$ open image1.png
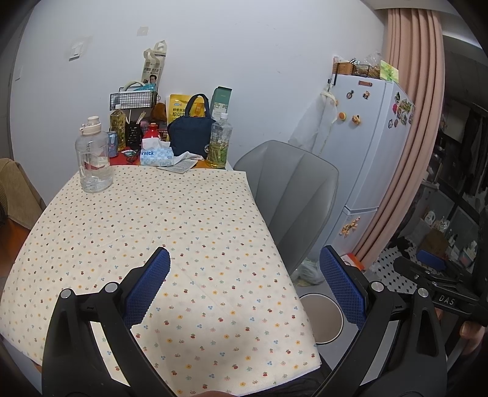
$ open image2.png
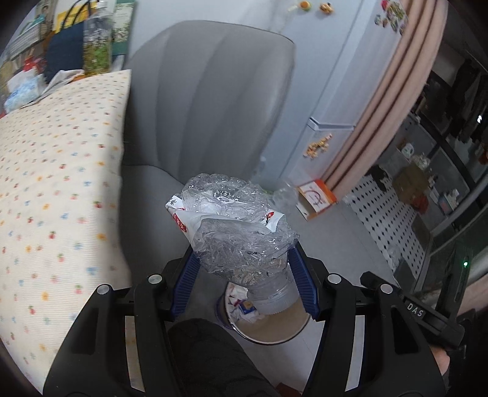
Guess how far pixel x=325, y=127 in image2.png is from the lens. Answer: 0.790 metres
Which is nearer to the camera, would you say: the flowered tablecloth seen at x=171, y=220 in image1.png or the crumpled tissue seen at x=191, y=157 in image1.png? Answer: the flowered tablecloth
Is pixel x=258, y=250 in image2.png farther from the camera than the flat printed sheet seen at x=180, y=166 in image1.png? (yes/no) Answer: no
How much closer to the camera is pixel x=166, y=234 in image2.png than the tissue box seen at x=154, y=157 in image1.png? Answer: 0.225 metres
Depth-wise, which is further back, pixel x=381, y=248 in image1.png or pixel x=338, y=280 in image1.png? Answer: pixel x=381, y=248 in image1.png
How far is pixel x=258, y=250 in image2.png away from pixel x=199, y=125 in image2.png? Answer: 0.383 metres
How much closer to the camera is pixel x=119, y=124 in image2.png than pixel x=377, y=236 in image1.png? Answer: 0.994 metres
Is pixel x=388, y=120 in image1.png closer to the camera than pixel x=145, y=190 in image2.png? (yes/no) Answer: no
